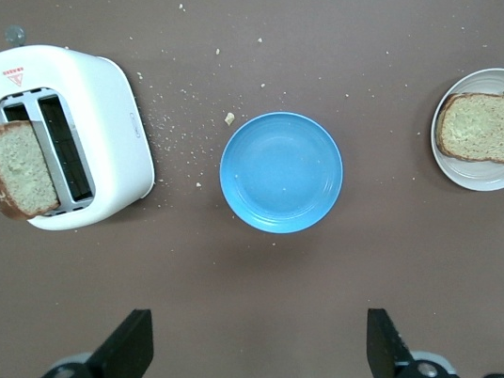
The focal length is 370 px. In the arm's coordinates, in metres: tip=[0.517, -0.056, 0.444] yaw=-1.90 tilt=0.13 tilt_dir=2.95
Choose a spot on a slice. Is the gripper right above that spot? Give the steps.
Slice: at (14, 174)
Where the gripper would land: (273, 160)
Gap right in the picture ≈ -0.273 m
Gap up in the picture ≈ 0.025 m, after correcting for the viewing angle (in raw pixels, the point is below the landing spot)
Picture right, in the arm's axes = (cos(yaw), sin(yaw)) = (cos(-1.90), sin(-1.90)) = (-0.323, -0.946)
Picture up, in the arm's axes = (-sin(yaw), cos(yaw)) = (0.946, -0.323)
Move = gap right * picture right + gap up * picture up = -0.273 * (-0.323, -0.946) + 0.025 * (0.946, -0.323) = (0.112, 0.250) m
Target = tip + move = (0.517, -0.056) + (0.112, 0.250) = (0.629, 0.194) m
Distance to move = sqrt(0.112^2 + 0.250^2) = 0.274 m
Lined up (within 0.02 m)? 0.274 >= 0.02, so no
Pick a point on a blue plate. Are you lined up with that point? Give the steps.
Blue plate: at (282, 172)
Where the gripper would land: (273, 160)
Gap right in the picture ≈ 0.015 m
Gap up in the picture ≈ -0.021 m
Picture right, in the arm's axes = (cos(yaw), sin(yaw)) = (cos(-1.90), sin(-1.90)) = (-0.323, -0.946)
Picture up, in the arm's axes = (-sin(yaw), cos(yaw)) = (0.946, -0.323)
Move = gap right * picture right + gap up * picture up = 0.015 * (-0.323, -0.946) + (-0.021) * (0.946, -0.323) = (-0.025, -0.007) m
Target = tip + move = (0.517, -0.056) + (-0.025, -0.007) = (0.492, -0.063) m
Distance to move = sqrt((-0.025)^2 + (-0.007)^2) = 0.026 m
Lined up (within 0.02 m)? 0.026 >= 0.02, so no
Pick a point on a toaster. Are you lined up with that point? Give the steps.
Toaster: at (75, 97)
Where the gripper would land: (273, 160)
Gap right in the picture ≈ -0.225 m
Gap up in the picture ≈ 0.105 m
Picture right, in the arm's axes = (cos(yaw), sin(yaw)) = (cos(-1.90), sin(-1.90)) = (-0.323, -0.946)
Picture up, in the arm's axes = (-sin(yaw), cos(yaw)) = (0.946, -0.323)
Move = gap right * picture right + gap up * picture up = -0.225 * (-0.323, -0.946) + 0.105 * (0.946, -0.323) = (0.172, 0.179) m
Target = tip + move = (0.517, -0.056) + (0.172, 0.179) = (0.689, 0.123) m
Distance to move = sqrt(0.172^2 + 0.179^2) = 0.248 m
Lined up (within 0.02 m)? 0.248 >= 0.02, so no
